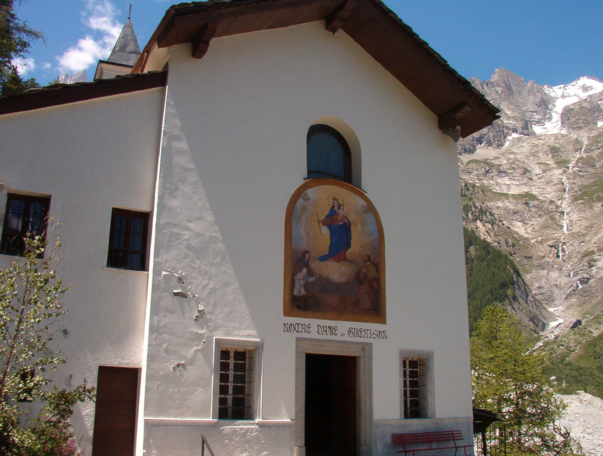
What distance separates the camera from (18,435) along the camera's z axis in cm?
826

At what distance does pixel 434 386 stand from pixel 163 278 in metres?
6.14

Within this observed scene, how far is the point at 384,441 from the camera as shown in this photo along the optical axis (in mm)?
11844

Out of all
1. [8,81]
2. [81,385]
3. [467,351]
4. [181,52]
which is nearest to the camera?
[81,385]

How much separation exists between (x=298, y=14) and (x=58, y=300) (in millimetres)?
7212

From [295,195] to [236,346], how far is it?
3.15 meters

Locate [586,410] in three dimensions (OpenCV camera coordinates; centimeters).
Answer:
(1463, 937, 3189)

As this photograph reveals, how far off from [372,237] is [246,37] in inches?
186

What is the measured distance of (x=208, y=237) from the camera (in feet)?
35.8

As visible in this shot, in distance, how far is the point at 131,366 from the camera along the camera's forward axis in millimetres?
10203

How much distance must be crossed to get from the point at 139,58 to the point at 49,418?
22.8 ft

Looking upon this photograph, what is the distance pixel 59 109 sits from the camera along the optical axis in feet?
34.0

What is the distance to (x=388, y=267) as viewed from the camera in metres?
12.9

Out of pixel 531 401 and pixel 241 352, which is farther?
pixel 531 401

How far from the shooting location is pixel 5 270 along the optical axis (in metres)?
9.00

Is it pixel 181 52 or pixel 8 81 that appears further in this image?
pixel 8 81

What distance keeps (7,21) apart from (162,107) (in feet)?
26.4

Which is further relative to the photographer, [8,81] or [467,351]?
[8,81]

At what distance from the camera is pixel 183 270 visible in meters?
10.5

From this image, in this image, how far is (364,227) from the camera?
12.8m

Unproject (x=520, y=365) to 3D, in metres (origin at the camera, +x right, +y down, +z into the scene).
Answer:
(11.17, 7.02, 31.73)

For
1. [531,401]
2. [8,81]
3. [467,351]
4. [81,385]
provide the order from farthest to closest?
1. [531,401]
2. [8,81]
3. [467,351]
4. [81,385]

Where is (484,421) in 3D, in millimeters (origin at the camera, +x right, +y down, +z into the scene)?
(4200, 4411, 14211)
